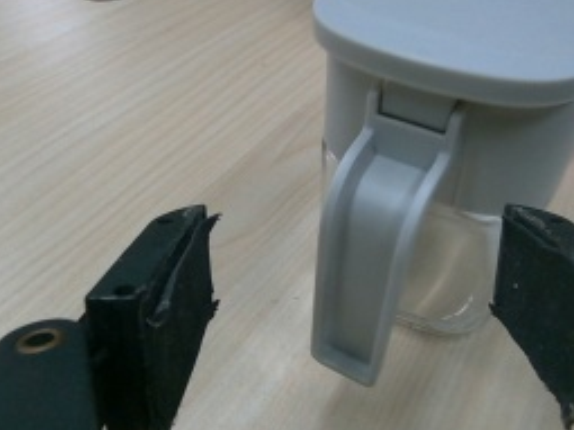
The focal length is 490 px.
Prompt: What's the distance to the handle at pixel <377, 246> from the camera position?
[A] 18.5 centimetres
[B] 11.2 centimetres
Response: B

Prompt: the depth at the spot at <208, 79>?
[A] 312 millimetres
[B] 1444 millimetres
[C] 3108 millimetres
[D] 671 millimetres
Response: A

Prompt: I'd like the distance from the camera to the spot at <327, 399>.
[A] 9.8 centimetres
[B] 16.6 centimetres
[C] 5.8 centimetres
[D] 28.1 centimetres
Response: B

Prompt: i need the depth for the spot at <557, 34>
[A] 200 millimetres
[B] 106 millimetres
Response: B

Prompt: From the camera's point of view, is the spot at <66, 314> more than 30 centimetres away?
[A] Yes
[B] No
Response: B

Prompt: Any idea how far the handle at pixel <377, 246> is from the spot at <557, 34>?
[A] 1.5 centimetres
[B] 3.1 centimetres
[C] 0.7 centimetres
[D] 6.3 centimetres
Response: D

